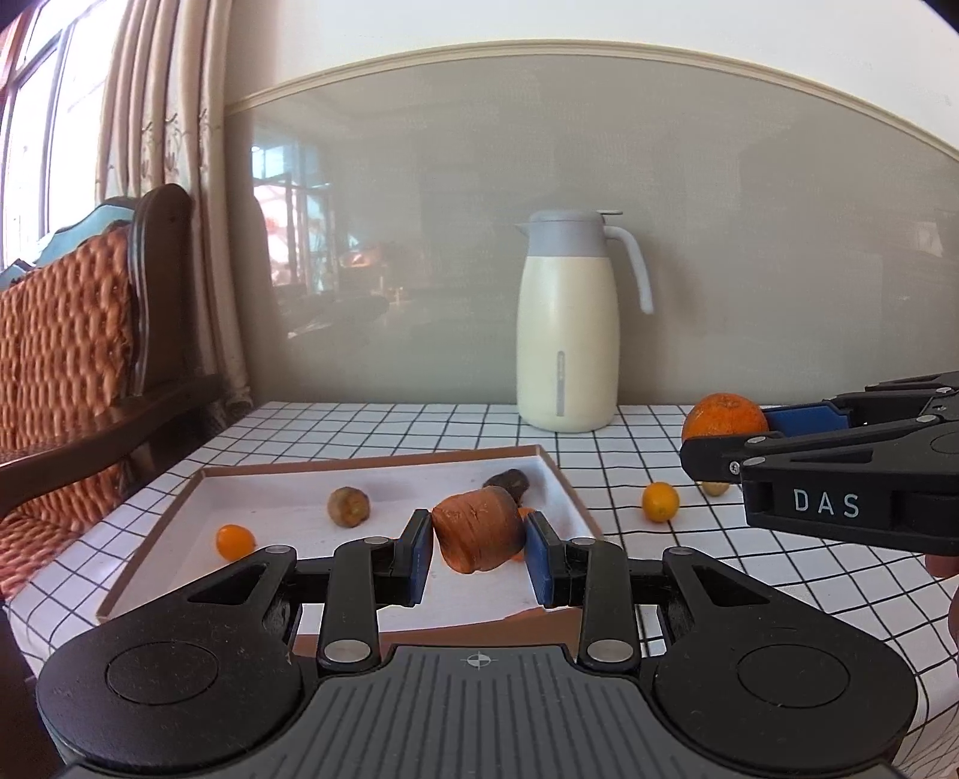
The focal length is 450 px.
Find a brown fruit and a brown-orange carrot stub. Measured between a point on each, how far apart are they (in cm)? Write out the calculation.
Brown fruit: at (348, 507), depth ~ 36.8 cm
Brown-orange carrot stub: at (477, 531), depth ~ 13.8 cm
Difference across the image ~ 11.9 cm
Depth difference = 36.8 - 13.8 = 23.0 cm
Distance = sqrt(difference across the image**2 + depth difference**2) = sqrt(11.9**2 + 23.0**2) = 25.9 cm
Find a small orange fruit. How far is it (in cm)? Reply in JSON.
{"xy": [661, 502], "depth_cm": 35.5}
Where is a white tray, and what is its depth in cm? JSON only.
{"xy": [288, 510], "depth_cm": 39.6}
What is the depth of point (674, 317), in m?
0.63
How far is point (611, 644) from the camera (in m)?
0.06
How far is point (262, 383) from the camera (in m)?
0.76
